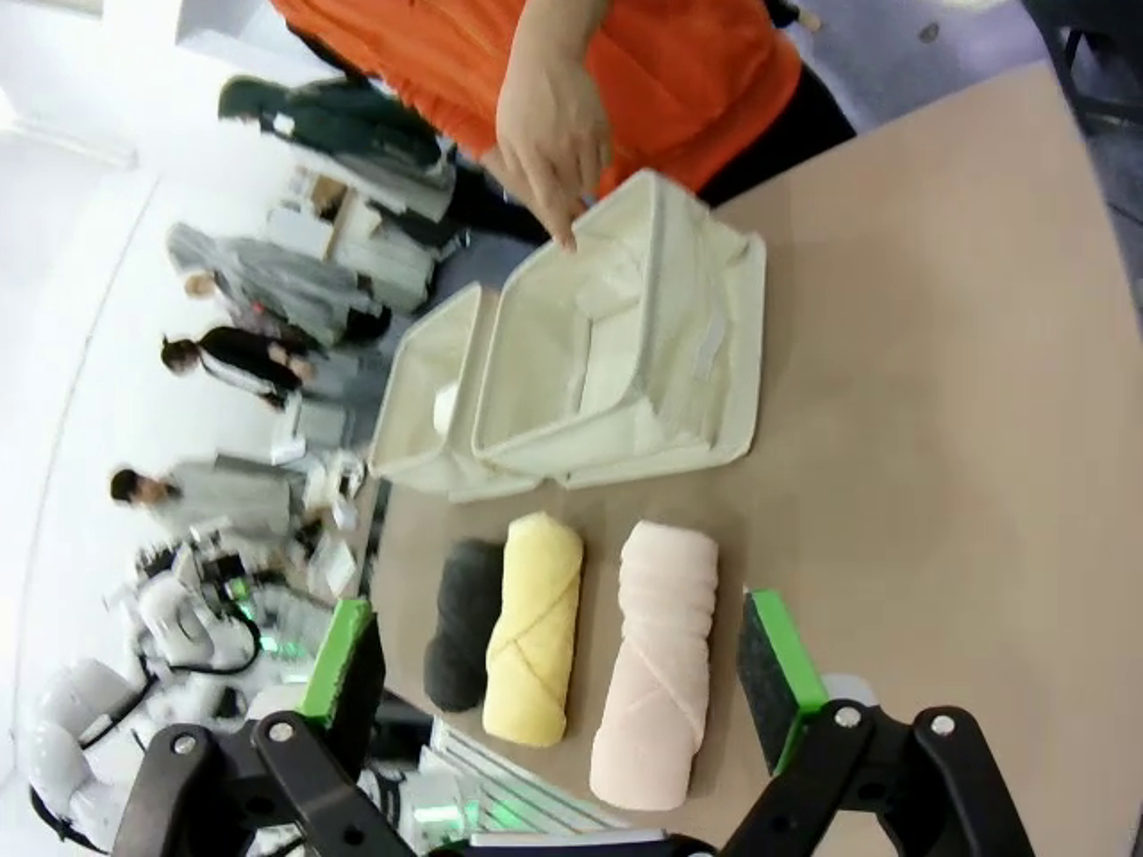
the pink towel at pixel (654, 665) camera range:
18in.
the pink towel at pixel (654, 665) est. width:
3in.
